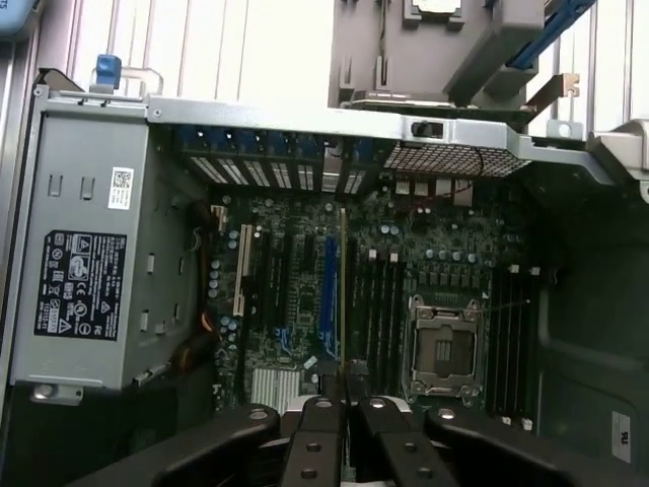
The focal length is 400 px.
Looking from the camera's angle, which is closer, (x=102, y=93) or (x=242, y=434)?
(x=242, y=434)

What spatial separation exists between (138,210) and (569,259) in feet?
1.156

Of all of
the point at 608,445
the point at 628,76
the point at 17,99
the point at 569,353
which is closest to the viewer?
the point at 608,445

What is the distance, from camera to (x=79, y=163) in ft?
0.803

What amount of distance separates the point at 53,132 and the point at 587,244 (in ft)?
1.320

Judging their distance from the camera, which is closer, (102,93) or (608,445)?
(102,93)

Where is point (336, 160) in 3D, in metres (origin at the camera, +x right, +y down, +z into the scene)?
(0.009, -0.064, 0.291)

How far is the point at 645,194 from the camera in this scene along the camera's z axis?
0.821 ft

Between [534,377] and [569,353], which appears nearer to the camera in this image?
[569,353]

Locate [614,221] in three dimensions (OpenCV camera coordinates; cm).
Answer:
(21.9, -2.0, 29.7)

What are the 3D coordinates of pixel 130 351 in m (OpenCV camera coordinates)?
(-0.121, 0.064, 0.248)

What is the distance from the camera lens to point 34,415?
9.20 inches

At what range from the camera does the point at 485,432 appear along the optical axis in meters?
0.091

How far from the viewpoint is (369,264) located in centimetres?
38.8

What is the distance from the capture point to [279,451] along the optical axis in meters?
0.095

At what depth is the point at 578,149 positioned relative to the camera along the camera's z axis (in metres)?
0.268

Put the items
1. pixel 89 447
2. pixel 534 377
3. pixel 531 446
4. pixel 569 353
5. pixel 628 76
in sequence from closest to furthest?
1. pixel 531 446
2. pixel 89 447
3. pixel 569 353
4. pixel 534 377
5. pixel 628 76

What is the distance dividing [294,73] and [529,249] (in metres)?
0.301

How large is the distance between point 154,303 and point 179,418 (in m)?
0.081

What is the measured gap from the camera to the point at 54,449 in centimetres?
23.2

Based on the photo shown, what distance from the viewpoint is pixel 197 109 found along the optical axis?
244mm

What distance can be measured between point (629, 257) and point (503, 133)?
13.6cm

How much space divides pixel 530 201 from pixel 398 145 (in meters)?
0.179
